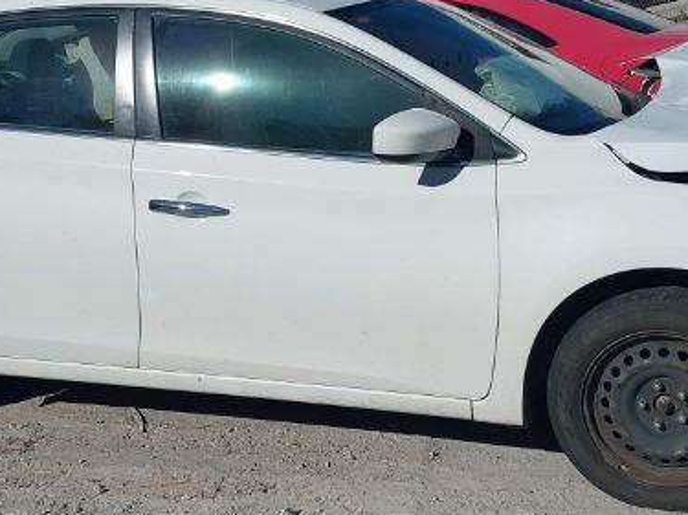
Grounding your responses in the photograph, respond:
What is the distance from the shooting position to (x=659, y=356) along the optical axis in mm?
4177

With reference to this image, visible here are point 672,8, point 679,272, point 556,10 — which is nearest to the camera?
point 679,272

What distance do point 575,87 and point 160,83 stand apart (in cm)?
157

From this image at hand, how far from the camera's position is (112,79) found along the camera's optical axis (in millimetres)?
4754

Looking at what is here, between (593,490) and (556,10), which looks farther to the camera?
(556,10)

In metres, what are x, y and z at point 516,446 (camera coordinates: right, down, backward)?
(0.63, 0.69, -4.89)

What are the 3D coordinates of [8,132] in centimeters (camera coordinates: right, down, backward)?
(-123, -46, -485)

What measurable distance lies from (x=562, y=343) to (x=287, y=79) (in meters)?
1.29

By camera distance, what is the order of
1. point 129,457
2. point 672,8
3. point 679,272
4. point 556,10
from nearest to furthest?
point 679,272
point 129,457
point 556,10
point 672,8

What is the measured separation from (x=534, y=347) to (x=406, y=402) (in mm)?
476

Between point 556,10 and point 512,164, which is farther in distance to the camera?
point 556,10

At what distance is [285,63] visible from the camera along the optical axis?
4587 mm

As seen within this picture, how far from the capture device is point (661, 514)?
430cm

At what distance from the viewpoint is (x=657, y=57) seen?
603 centimetres

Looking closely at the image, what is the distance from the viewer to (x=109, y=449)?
4.98 meters

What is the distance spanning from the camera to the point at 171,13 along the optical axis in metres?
4.75

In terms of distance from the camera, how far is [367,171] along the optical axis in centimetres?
438

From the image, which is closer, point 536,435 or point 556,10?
point 536,435

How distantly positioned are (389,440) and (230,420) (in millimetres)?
663

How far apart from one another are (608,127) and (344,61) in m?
0.93

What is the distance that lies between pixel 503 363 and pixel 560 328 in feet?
0.71

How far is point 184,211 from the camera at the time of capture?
14.9 feet

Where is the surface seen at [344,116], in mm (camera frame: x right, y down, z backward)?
(0, -475, -4490)
